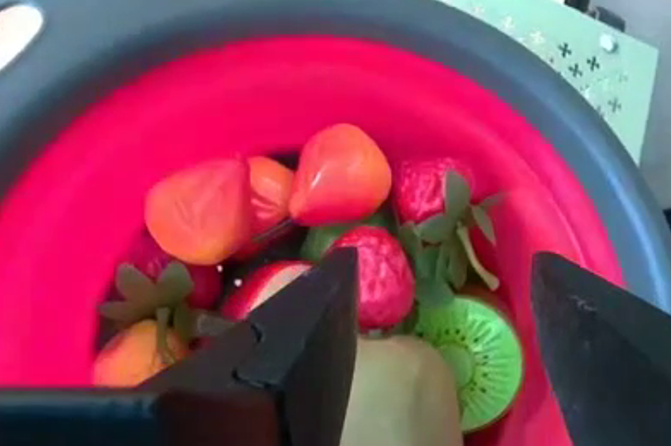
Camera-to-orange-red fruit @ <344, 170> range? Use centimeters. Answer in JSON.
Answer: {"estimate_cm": 17.4}
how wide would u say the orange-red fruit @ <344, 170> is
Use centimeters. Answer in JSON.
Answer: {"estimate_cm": 3.0}
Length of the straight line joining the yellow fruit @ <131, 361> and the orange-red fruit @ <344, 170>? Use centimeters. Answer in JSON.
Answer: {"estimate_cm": 8.2}
